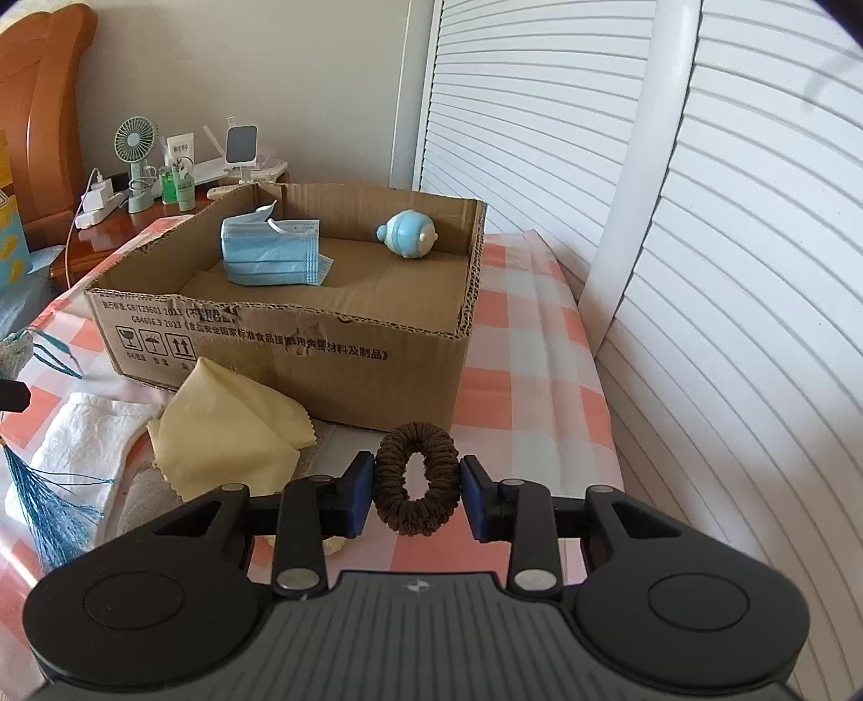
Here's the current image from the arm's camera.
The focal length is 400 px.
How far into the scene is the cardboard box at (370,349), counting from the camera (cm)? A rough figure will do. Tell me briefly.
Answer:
The cardboard box at (370,349) sits 19 cm from the camera.
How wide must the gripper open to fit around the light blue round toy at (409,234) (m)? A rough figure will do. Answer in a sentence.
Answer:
For the light blue round toy at (409,234), the width is 0.05 m.
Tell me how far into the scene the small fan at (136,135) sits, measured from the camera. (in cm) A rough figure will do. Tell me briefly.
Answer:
The depth of the small fan at (136,135) is 57 cm.
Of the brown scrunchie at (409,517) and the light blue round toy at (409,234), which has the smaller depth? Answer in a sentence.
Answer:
Of the light blue round toy at (409,234) and the brown scrunchie at (409,517), the one nearer the lens is the brown scrunchie.
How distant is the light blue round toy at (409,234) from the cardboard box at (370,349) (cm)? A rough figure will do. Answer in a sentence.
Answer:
Taking depth into account, the cardboard box at (370,349) and the light blue round toy at (409,234) are 20 cm apart.
